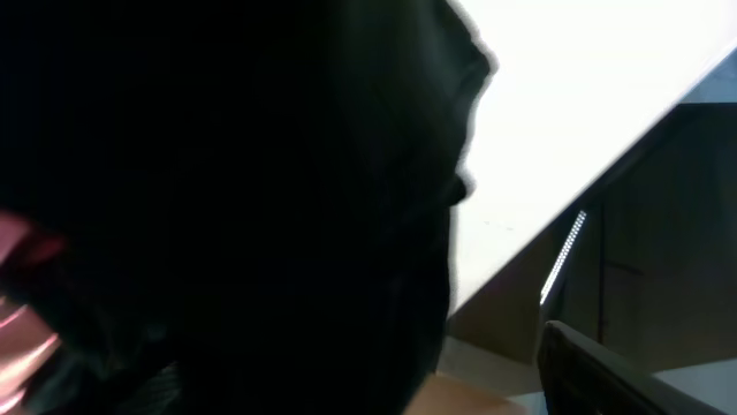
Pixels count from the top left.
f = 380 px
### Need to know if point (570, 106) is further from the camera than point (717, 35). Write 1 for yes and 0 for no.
1

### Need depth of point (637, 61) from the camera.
10.4 in

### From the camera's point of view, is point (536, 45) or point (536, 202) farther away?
point (536, 202)

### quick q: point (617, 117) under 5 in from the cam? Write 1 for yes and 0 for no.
0

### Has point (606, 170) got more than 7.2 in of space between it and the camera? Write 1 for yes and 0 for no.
1

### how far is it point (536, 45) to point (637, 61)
2.8 in

